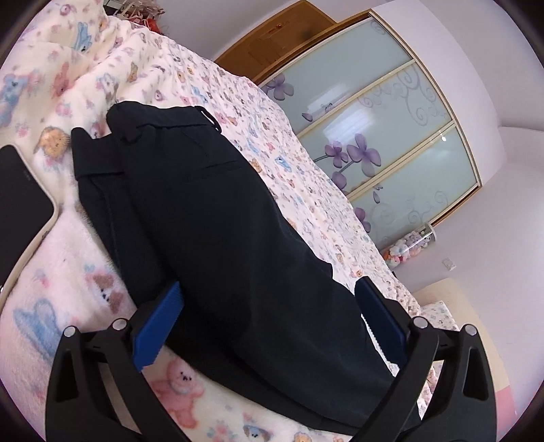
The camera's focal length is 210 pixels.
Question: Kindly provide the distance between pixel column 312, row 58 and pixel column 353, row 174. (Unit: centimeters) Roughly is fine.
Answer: 137 cm

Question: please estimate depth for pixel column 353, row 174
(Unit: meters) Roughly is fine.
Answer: 2.06 m

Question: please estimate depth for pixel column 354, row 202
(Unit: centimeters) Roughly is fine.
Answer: 216 cm

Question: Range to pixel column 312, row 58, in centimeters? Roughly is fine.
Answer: 171 cm

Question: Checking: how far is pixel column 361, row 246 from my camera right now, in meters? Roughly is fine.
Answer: 1.06 m

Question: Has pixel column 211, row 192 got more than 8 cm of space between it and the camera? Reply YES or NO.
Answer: YES

